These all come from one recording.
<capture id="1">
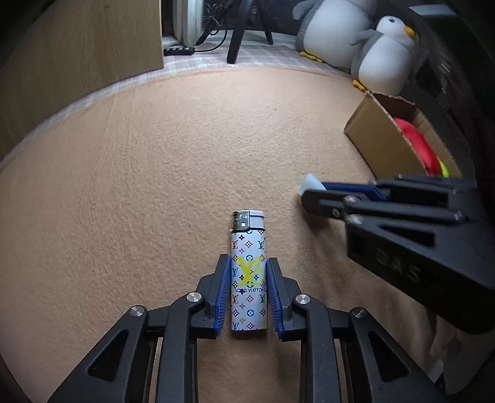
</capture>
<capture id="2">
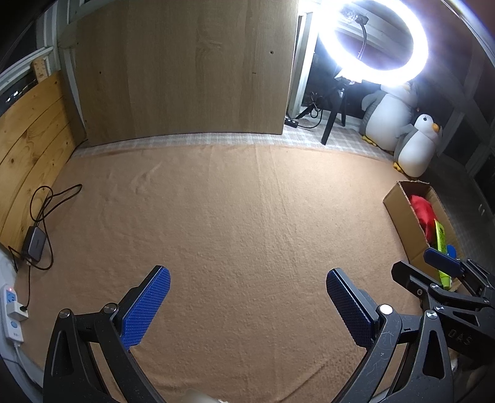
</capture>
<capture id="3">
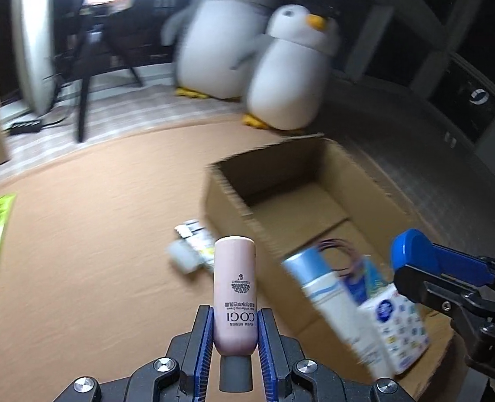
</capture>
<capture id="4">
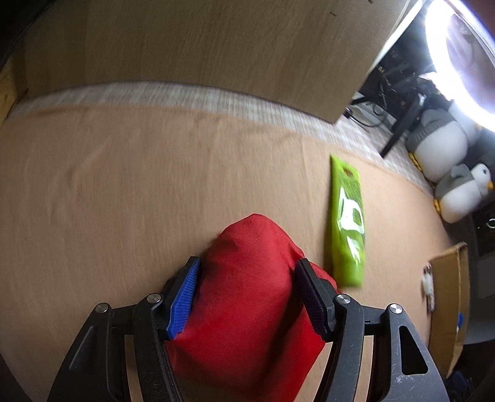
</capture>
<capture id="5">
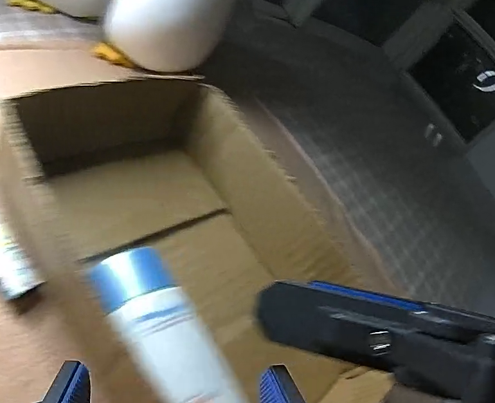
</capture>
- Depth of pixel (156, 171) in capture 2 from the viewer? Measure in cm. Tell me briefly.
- The depth is 35.1 centimeters.
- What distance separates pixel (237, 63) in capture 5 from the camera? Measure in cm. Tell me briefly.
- Roughly 55.0 centimeters from the viewpoint.
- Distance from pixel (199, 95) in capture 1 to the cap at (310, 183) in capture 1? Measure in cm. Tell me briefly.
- Close to 17.1 centimeters.
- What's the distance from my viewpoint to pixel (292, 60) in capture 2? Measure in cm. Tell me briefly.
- Pixel (292, 60) in capture 2 sits about 32.4 centimeters away.
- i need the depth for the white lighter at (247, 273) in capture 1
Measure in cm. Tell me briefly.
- Looks like 11.7 centimeters.
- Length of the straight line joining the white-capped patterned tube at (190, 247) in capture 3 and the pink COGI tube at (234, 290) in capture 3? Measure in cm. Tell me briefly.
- That's roughly 12.9 centimeters.
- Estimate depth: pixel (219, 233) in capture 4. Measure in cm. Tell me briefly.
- It's 13.8 centimeters away.
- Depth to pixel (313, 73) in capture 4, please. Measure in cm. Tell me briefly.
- It's 18.6 centimeters away.
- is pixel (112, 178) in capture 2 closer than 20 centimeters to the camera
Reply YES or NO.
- NO.
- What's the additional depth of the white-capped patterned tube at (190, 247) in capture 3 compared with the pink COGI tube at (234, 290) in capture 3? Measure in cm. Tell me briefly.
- Something like 12.1 centimeters.
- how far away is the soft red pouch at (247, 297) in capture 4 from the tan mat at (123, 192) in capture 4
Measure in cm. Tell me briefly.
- Straight line: 11.9 centimeters.
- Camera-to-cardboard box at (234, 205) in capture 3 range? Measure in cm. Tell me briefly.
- Its depth is about 21.1 centimeters.
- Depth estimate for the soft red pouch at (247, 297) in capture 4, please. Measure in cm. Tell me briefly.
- It's 9.0 centimeters away.
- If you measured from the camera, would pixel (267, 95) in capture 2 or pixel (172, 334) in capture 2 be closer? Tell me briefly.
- Pixel (172, 334) in capture 2, by the look of it.
